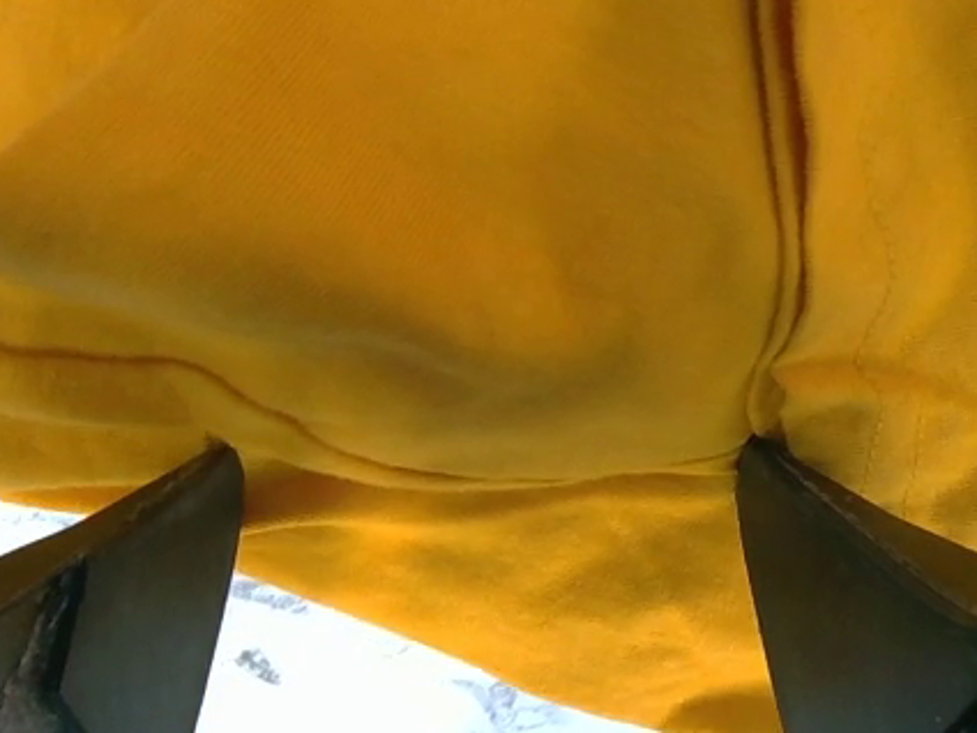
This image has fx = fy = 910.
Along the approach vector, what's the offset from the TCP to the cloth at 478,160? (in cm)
1.6 cm
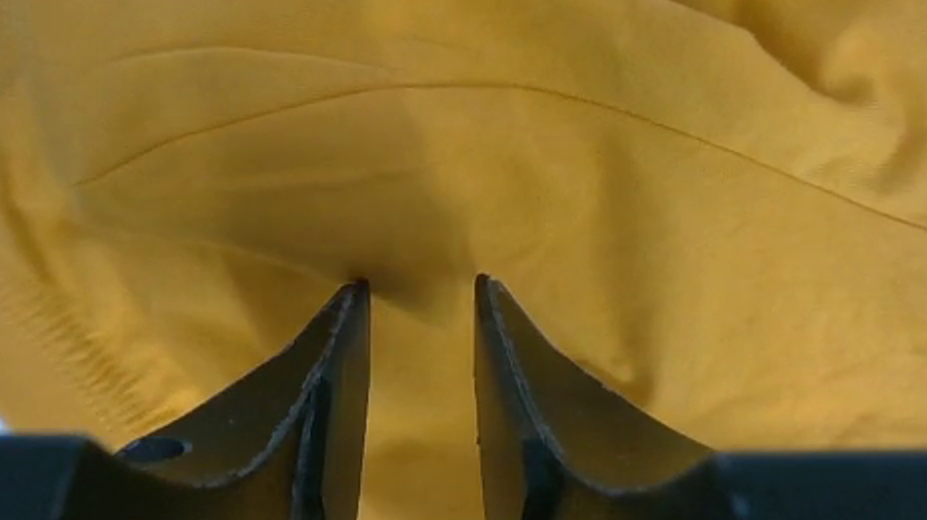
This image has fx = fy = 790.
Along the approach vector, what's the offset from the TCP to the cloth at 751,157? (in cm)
2.7 cm
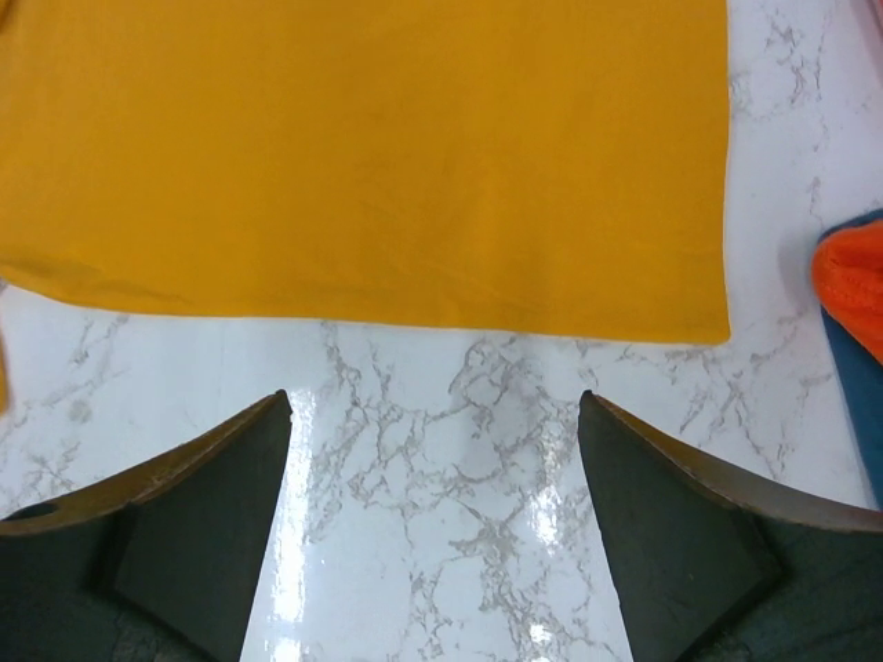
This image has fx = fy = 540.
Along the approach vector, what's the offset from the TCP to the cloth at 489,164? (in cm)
17.9 cm
